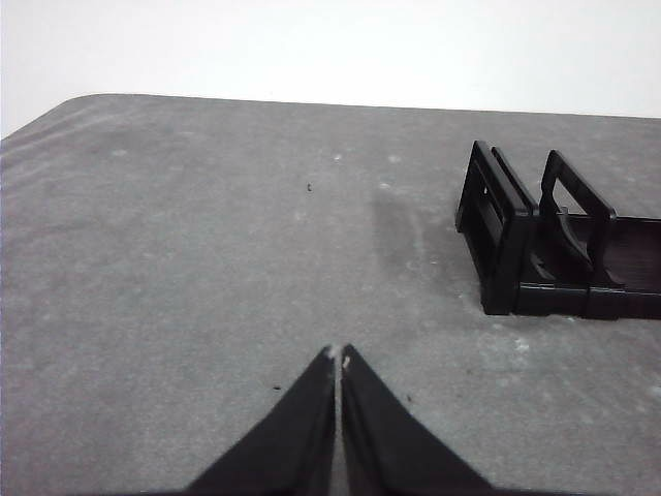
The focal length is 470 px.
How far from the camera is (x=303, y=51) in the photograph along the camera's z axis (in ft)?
2.20

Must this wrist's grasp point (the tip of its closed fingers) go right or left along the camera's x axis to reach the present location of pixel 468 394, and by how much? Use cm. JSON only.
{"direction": "right", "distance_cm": 7.0}

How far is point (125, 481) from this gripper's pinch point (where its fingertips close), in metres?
0.15

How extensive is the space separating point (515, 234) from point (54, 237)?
1.124ft

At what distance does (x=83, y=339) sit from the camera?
0.28 metres

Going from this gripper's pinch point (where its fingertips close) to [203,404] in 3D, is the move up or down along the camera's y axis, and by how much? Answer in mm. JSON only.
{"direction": "down", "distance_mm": 52}

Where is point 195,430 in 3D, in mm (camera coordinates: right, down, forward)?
(-70, 90, 232)

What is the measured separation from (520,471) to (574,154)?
0.46m

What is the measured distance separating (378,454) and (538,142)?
0.61m

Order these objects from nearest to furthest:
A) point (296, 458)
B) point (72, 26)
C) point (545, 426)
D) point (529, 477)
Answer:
point (296, 458) < point (529, 477) < point (545, 426) < point (72, 26)

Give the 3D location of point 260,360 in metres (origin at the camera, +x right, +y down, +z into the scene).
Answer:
(-0.045, 0.065, 0.273)

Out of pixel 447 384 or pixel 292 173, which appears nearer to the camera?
pixel 447 384

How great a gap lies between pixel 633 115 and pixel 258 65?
56.6 cm

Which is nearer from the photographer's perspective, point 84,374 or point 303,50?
point 84,374

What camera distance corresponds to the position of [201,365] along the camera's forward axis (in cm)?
26.8

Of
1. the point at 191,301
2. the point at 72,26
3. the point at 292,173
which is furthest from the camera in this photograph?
the point at 72,26

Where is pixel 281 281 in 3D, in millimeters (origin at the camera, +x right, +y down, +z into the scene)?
(-41, 24, 336)

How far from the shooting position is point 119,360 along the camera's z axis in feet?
0.88

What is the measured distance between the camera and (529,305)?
1.029 ft

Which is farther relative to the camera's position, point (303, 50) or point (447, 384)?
point (303, 50)

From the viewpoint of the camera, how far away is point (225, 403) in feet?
0.81

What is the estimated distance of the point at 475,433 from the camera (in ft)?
0.78

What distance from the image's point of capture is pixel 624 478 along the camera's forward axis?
0.22m

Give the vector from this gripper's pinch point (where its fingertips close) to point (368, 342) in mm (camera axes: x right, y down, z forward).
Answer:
(17, 28, 165)

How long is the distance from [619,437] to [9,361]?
1.083ft

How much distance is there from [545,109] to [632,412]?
1.859 ft

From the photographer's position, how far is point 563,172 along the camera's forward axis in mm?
352
